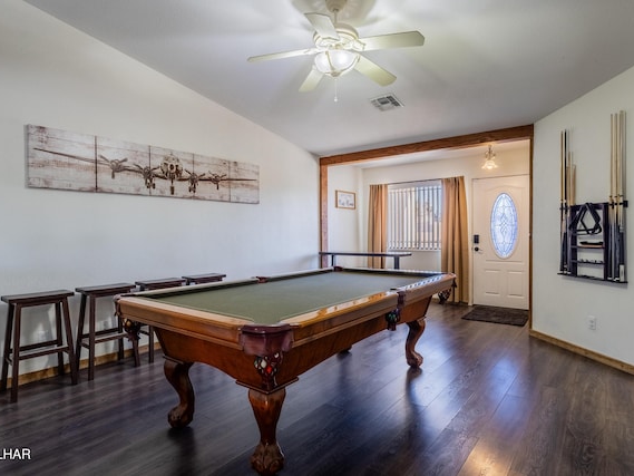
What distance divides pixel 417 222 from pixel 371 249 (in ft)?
3.24

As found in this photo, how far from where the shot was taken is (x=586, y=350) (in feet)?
11.3

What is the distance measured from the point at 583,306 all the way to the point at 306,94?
3.34m

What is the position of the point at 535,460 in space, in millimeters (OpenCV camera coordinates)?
(1069, 1092, 1847)

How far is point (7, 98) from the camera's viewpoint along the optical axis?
8.99 feet

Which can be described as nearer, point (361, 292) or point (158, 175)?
point (361, 292)

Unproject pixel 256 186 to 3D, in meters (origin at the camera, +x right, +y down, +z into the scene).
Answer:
(-0.77, -0.65, 4.69)

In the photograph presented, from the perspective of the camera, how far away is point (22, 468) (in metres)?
1.76

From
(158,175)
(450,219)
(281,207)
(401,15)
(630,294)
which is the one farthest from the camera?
(450,219)

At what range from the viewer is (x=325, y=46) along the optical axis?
2.34m

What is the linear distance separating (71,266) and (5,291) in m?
0.47

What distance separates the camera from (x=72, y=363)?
2800 mm

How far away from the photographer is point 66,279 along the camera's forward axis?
3059mm

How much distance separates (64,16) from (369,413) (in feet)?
12.4

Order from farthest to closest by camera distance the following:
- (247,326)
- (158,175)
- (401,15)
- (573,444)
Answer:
(158,175)
(401,15)
(573,444)
(247,326)

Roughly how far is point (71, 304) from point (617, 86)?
4.88 metres

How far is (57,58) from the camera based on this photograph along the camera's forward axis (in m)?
2.98

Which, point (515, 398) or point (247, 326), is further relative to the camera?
point (515, 398)

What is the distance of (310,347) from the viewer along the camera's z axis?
5.95 ft

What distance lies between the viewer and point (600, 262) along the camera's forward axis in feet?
10.7

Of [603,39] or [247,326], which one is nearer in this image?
[247,326]

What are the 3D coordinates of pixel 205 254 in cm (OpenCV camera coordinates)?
(-124, 19, 411)

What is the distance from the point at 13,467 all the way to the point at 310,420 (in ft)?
4.97
